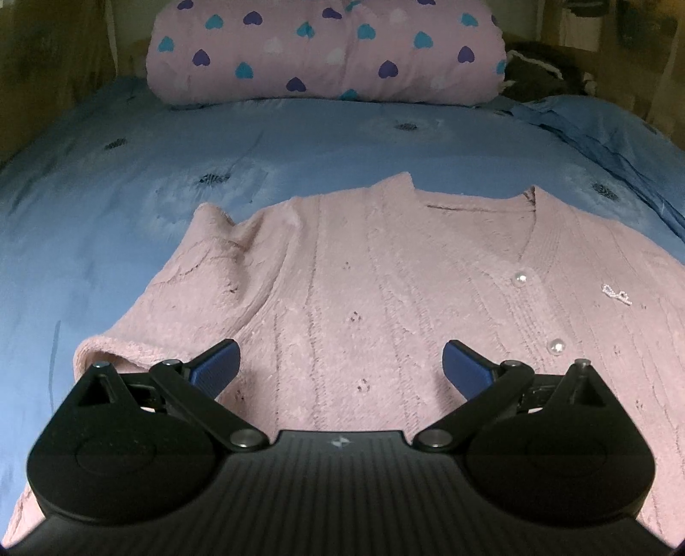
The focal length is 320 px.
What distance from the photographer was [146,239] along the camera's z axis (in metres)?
0.278

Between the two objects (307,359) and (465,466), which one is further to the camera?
(307,359)

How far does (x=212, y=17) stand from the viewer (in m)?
0.504

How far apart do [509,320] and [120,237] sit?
1.215 feet

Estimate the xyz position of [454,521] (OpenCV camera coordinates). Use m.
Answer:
(0.018, 0.040, 0.037)

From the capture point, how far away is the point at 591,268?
248mm

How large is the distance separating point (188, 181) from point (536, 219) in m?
0.418

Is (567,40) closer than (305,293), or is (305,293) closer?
(305,293)

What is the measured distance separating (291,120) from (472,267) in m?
0.449

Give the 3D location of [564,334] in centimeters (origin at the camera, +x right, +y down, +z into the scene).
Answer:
(16.3, 4.8, 19.0)

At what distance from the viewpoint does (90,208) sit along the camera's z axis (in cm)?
32.7

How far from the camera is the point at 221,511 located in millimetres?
38

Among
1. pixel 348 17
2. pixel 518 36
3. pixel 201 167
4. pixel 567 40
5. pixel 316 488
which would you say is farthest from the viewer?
pixel 518 36

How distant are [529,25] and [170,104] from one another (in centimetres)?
149.1

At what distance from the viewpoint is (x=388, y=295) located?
0.225 meters

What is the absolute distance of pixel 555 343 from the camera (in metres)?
0.180

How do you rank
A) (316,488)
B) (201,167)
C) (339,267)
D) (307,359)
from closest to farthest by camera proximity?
1. (316,488)
2. (307,359)
3. (339,267)
4. (201,167)

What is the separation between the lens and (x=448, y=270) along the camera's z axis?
0.246 metres

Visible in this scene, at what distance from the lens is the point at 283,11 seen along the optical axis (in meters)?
0.521

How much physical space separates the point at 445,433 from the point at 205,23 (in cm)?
80.6

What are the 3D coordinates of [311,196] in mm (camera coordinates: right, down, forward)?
(-31, -72, 309)

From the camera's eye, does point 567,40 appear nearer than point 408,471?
No

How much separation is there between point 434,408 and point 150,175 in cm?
44.9
